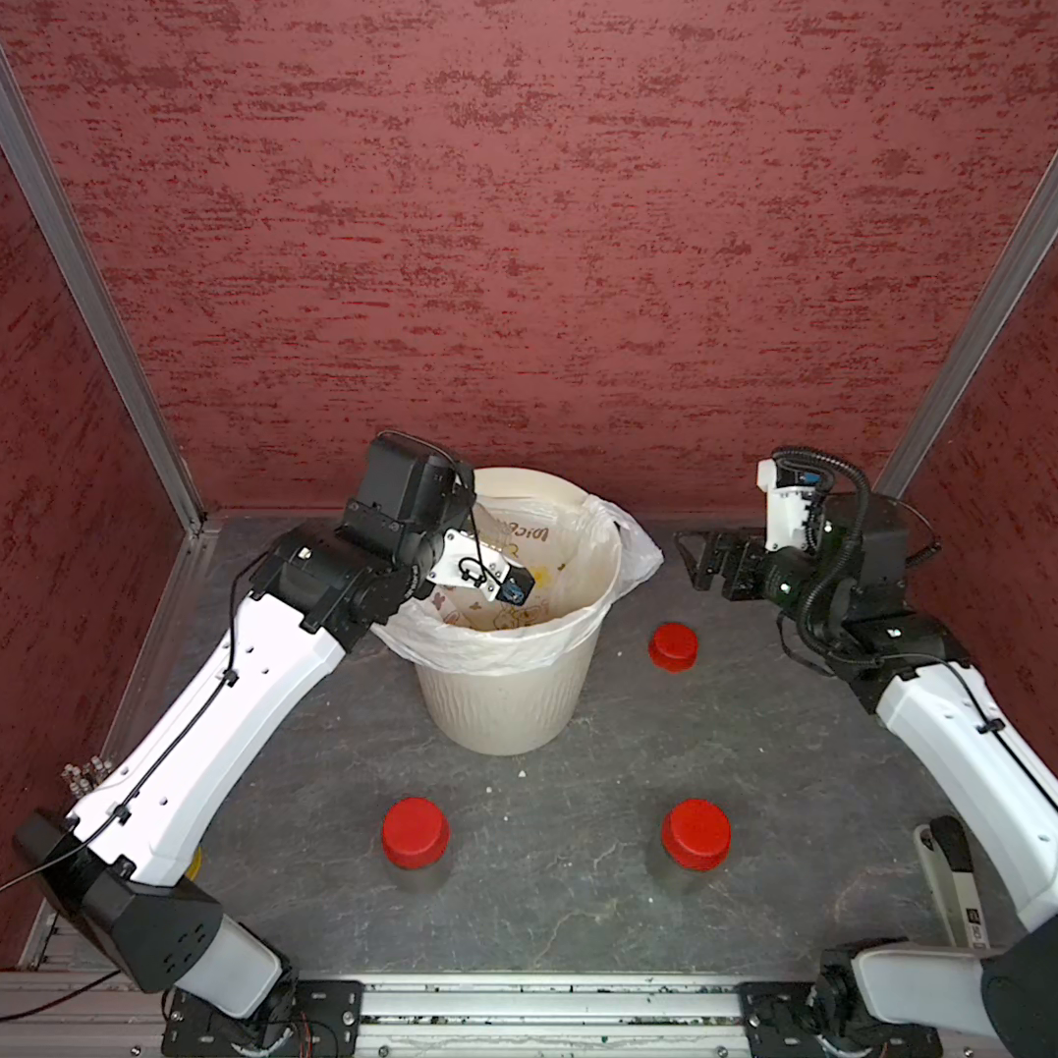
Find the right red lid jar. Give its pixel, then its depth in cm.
(698, 832), 77.0 cm
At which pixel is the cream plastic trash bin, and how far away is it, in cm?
(521, 712), 84.9 cm
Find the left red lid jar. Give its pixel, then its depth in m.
(417, 833), 0.760 m
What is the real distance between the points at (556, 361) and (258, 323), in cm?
42.2
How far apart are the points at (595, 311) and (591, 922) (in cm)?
77.5
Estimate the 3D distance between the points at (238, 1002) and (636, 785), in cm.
52.0
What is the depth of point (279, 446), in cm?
116.2
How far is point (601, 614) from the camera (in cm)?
75.7
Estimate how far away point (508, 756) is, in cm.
95.1
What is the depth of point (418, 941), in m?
0.81
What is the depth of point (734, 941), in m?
0.81
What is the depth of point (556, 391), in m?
1.06
